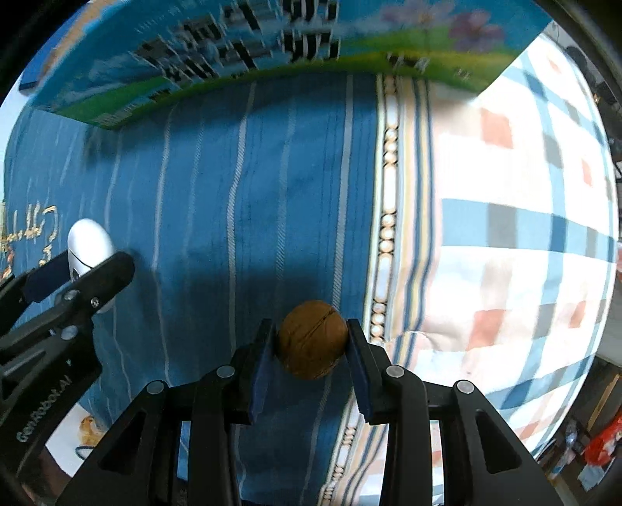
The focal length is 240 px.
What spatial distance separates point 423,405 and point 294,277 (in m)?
0.092

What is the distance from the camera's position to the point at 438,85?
0.107 m

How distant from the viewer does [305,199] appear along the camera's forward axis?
12.5 cm

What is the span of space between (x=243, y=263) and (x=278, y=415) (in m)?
0.106

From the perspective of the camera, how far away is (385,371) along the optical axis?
0.073 meters

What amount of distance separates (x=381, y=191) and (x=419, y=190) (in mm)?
22

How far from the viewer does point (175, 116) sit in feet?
0.418

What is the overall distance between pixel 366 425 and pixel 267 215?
5.92 inches

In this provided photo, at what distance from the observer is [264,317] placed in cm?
13.5

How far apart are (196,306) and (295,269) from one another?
6.9cm

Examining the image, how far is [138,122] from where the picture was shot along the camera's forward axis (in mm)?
131

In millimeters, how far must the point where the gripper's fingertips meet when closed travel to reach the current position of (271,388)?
52

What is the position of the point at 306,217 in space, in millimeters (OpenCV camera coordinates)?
(-1, -25, 126)

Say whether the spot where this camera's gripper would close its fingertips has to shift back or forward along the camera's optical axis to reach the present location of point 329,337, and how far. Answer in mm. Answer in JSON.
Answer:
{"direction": "back", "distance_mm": 26}

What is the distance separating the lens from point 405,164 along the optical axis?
116mm

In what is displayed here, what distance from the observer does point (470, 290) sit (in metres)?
0.119

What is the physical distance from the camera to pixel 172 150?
0.426 feet

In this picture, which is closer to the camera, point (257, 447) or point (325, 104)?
point (325, 104)

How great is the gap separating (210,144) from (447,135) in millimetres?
144

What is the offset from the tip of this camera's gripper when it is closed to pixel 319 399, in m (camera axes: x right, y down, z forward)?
(0.006, 0.050, 0.007)

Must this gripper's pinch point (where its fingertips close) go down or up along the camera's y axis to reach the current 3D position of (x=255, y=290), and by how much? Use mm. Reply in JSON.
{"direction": "up", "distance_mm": 22}

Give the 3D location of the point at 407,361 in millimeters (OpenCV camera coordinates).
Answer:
(59, 58, 128)

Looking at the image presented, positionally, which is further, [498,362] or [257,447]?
[257,447]

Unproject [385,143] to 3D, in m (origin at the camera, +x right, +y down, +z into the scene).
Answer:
(0.042, -0.067, 0.116)

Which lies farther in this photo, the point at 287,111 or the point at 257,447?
the point at 257,447
